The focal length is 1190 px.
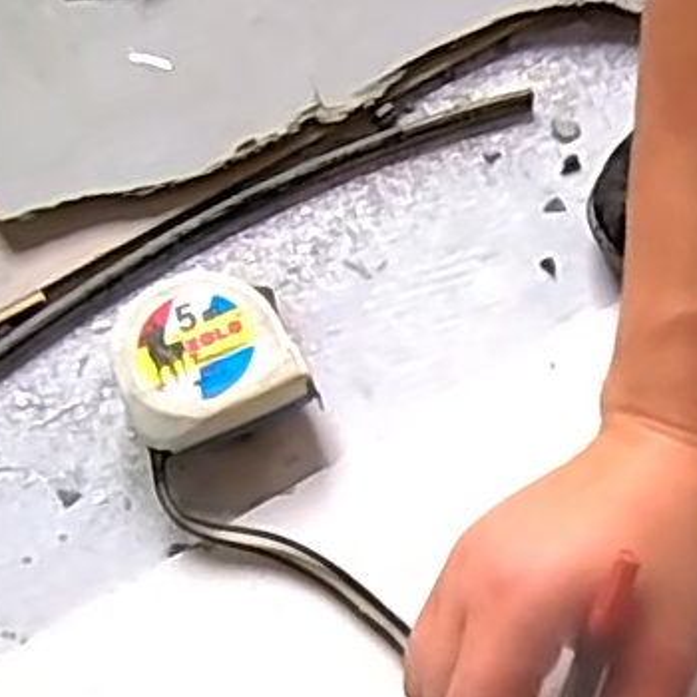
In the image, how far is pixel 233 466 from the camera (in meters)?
0.467

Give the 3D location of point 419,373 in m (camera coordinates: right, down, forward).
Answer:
(0.029, 0.010, 0.489)

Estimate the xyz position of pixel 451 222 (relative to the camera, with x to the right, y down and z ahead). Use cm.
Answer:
(4.5, -5.5, 52.1)

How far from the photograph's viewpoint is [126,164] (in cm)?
51.8

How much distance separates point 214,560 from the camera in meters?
0.448

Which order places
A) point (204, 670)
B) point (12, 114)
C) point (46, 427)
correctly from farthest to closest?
point (12, 114) > point (46, 427) > point (204, 670)

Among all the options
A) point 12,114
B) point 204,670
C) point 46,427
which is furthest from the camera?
point 12,114

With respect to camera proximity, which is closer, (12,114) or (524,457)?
(524,457)

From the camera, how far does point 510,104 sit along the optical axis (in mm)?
539

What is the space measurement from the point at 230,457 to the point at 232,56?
0.193 metres

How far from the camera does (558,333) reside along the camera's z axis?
1.618ft

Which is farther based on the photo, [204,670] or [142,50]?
[142,50]

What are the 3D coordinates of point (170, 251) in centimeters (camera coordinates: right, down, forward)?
(-7.6, -4.1, 51.3)

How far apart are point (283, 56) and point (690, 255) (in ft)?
0.838

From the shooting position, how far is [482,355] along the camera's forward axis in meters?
0.491

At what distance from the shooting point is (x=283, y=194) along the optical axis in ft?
1.724

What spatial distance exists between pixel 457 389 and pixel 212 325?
0.338ft

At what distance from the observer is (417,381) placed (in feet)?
1.600

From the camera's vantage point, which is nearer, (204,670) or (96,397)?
(204,670)

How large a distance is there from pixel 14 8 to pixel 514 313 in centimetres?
27.3

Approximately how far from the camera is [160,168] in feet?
1.701

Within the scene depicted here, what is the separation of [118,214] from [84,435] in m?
0.100

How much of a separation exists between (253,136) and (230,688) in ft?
0.780
